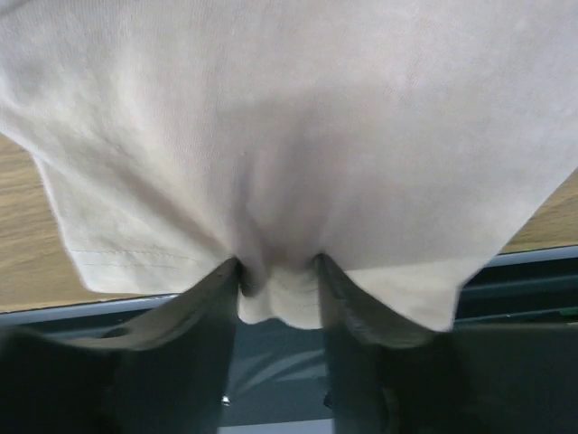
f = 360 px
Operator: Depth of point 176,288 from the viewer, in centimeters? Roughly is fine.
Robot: Roughly 16 centimeters.
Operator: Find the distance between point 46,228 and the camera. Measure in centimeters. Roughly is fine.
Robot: It's roughly 14 centimeters from the lens.
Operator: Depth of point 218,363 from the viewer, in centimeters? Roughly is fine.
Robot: Roughly 10 centimeters.
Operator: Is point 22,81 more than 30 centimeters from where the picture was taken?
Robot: No.
